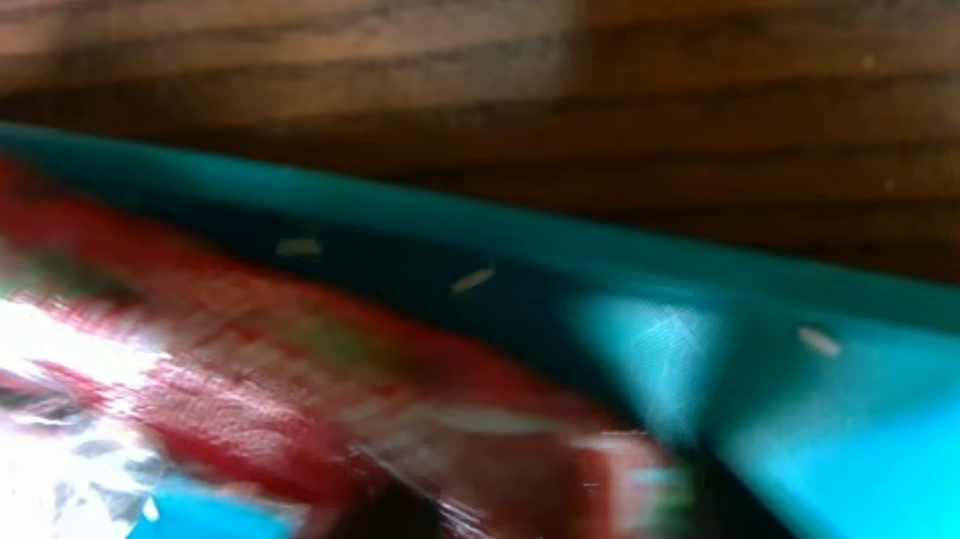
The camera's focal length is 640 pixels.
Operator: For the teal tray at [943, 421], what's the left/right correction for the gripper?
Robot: 5.0 centimeters right
